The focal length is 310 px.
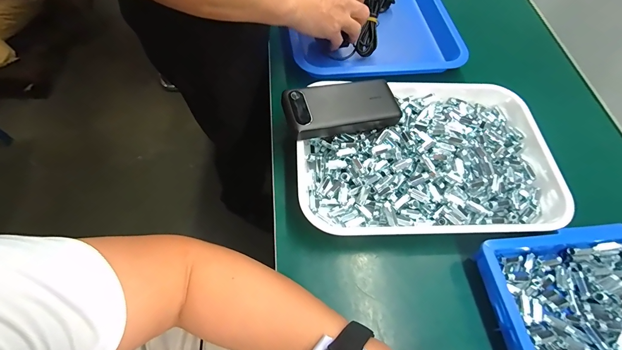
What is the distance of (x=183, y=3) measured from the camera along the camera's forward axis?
0.303 m

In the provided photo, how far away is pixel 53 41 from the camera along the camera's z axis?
56.91 inches

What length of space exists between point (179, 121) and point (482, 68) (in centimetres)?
116.0

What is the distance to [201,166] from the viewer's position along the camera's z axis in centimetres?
128.0

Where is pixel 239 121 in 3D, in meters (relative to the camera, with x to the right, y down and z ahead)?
(-0.144, -0.108, 0.626)

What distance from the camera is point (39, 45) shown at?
1433 mm

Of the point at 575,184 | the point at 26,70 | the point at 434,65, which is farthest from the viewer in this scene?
the point at 26,70

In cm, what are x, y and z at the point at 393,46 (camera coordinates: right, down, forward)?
(14.9, -23.2, 56.3)

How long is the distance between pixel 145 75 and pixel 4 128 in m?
0.611

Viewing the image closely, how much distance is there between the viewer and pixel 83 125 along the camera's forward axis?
4.717ft

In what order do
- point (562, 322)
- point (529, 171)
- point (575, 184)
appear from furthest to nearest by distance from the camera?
point (575, 184)
point (529, 171)
point (562, 322)

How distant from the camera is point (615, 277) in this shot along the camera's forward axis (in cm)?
36.3

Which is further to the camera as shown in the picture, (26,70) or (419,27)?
(26,70)

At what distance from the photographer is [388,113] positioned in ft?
1.396

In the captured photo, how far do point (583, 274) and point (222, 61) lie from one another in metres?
0.598

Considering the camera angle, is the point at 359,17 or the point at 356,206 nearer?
the point at 356,206

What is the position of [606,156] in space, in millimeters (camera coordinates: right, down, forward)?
(597, -37, 627)

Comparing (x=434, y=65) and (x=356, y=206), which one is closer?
(x=356, y=206)

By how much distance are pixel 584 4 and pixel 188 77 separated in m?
0.834

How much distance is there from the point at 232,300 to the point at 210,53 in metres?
0.413

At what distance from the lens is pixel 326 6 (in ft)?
1.371

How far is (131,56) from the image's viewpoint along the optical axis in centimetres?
151.0

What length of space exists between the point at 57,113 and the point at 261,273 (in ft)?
5.316
